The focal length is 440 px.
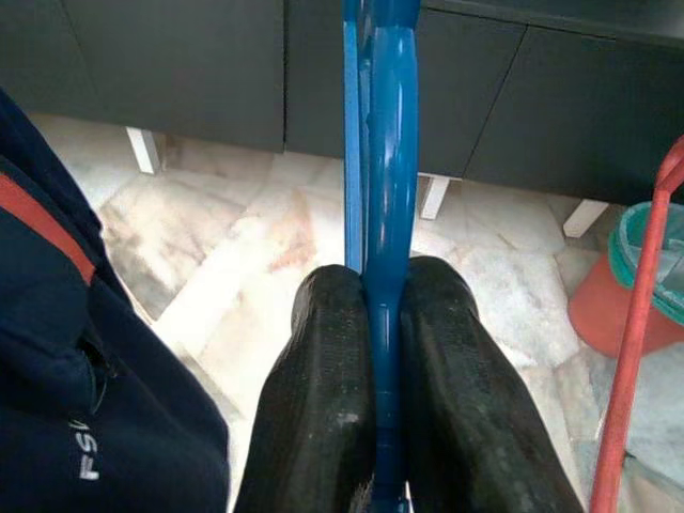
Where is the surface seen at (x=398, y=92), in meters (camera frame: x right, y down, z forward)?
(0.008, -0.028, 0.074)

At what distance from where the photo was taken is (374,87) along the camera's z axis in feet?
0.249

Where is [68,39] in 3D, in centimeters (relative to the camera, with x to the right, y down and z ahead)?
(-49.5, -38.1, 76.3)

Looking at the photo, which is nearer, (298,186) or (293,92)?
(293,92)

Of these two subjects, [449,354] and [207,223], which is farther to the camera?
[207,223]

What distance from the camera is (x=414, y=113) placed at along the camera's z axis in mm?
75

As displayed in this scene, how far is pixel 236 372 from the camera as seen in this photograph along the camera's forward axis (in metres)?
0.849

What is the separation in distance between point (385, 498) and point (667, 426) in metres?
1.056

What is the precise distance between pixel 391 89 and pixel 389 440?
6.0 centimetres

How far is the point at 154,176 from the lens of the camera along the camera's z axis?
43.86 inches

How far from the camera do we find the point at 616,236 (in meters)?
0.822

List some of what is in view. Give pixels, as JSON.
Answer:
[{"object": "blue hanger", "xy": [387, 161]}]

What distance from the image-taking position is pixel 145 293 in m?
0.928

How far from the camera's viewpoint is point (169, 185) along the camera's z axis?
1102 mm

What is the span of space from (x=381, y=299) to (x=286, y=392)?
1.02 inches

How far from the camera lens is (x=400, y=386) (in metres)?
0.076

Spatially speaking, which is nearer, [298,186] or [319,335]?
[319,335]

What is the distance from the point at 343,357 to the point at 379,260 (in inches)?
0.82
